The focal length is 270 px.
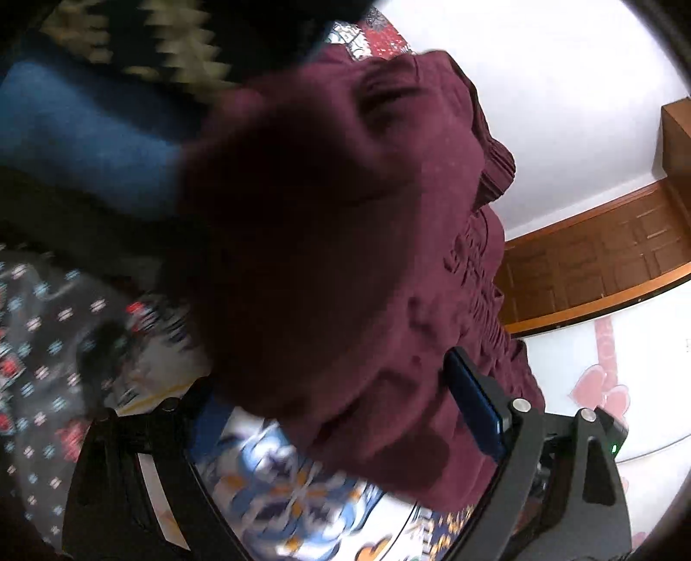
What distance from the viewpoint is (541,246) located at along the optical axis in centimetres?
162.9

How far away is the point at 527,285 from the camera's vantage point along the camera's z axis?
164.4cm

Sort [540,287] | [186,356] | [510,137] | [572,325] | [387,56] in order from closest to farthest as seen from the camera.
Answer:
[186,356]
[387,56]
[572,325]
[510,137]
[540,287]

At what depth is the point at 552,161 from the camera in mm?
1196

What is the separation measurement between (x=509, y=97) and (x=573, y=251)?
117.4 cm

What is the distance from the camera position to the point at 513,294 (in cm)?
172.5

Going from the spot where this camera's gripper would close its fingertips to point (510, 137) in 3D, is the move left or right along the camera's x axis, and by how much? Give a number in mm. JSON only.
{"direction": "right", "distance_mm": 954}

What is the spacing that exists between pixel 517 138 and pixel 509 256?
1.004m

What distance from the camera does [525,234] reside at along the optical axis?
178.2 cm

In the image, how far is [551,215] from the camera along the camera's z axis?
1600mm

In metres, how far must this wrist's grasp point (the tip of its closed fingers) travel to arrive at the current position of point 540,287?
1.998

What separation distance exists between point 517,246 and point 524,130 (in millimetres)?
997

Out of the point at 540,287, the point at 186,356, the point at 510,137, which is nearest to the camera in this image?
the point at 186,356

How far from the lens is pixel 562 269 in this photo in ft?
4.690

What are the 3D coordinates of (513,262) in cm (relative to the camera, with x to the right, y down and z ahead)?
(132.5, -12.6, 180.9)

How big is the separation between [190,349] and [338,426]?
6.8 centimetres

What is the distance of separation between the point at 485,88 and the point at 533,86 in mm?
281

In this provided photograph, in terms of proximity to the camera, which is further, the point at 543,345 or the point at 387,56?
the point at 543,345

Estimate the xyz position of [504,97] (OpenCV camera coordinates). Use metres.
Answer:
(0.818, -0.937, 0.951)

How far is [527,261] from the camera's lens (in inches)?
66.90

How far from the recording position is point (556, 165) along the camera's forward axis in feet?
3.947

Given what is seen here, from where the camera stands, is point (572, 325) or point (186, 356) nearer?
point (186, 356)

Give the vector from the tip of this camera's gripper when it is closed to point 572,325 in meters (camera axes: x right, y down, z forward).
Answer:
(1.049, 0.186, 0.753)

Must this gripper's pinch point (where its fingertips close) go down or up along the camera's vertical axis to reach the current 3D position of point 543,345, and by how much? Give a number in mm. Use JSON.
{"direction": "down", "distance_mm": 285}

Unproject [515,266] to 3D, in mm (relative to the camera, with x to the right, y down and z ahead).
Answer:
(1327, -95, 1787)

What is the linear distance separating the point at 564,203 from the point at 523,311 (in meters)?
0.913

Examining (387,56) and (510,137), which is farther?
(510,137)
